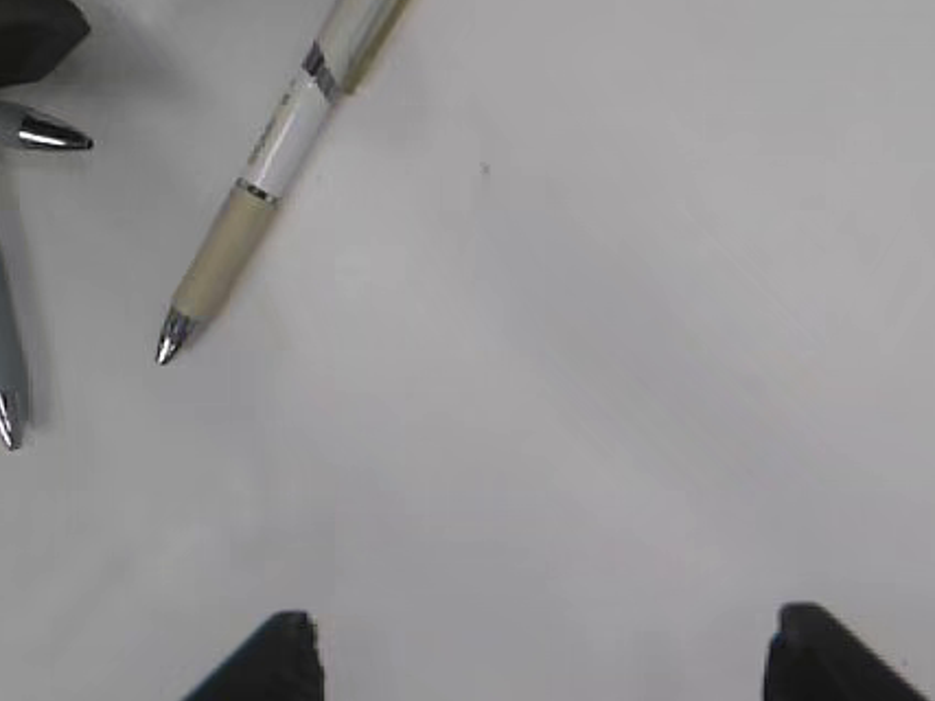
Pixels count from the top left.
**If the gripper's shell got scuffed by the beige pen at pixel <281, 150>, which side, left or right in the camera's view, would the scuff least likely be on?**
Right.

**Is the beige pen at pixel <281, 150> more or less of a hazard to an arm working on the left side of the view than to one on the right?**
More.

